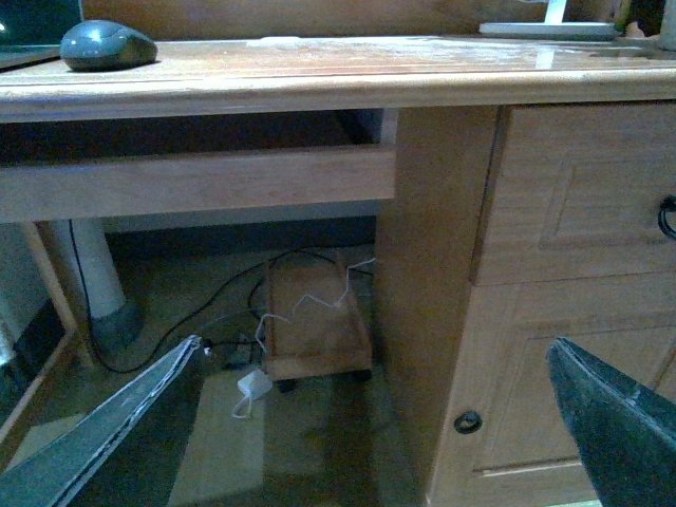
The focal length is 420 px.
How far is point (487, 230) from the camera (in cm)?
44.0
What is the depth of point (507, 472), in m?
0.675
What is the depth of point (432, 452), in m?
0.676
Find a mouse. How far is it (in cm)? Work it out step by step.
Pixel: (109, 45)
Opposite edges: (60, 45), (155, 45)
Size in pixels = 155 - 60 = 95 px
Actual size ≈ 8.5 cm
Depth = focal length · actual size / size in pixels = 420 · 8.5 / 95 = 37.6 cm
